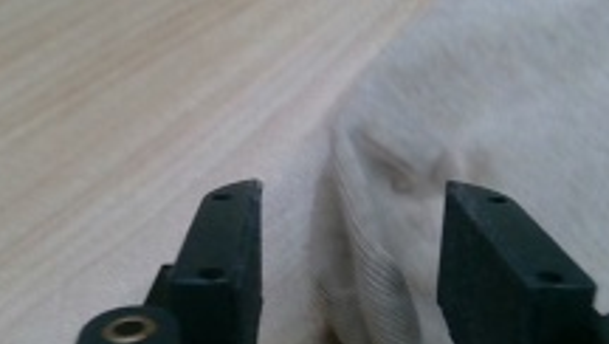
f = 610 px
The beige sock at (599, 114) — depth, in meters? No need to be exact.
It's about 0.16 meters away.
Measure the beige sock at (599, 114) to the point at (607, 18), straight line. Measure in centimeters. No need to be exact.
Approximately 4 centimeters.
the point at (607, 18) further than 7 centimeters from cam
Yes.
